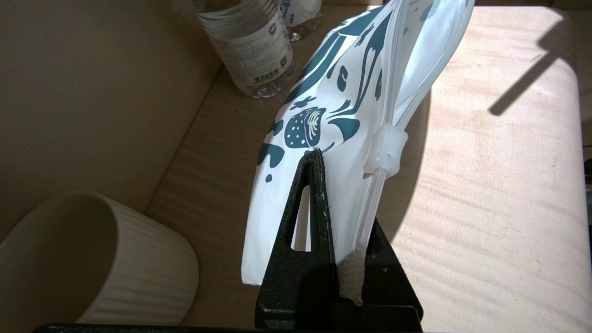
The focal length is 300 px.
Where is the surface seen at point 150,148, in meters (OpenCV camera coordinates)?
(-0.140, -0.021, 0.281)

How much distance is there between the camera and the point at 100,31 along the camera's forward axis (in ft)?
0.719

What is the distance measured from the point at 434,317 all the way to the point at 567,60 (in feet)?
0.853

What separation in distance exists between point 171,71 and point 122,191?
122 mm

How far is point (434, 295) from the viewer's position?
20.6 centimetres

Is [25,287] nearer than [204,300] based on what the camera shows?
Yes

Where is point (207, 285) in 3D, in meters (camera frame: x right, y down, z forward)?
(-0.074, 0.093, 0.243)

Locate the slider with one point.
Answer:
[386,147]

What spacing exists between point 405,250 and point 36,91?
27.2cm

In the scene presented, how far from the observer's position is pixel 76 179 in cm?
22.3

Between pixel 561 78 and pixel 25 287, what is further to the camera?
pixel 561 78

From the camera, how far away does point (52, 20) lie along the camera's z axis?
191mm

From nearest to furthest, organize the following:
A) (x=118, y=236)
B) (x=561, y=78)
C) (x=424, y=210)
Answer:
1. (x=118, y=236)
2. (x=424, y=210)
3. (x=561, y=78)

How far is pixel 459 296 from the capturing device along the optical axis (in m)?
0.202

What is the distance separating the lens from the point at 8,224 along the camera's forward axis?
18.8cm

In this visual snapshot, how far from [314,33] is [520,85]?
8.47 inches

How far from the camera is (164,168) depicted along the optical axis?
0.304 meters

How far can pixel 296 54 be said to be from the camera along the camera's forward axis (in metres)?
0.344
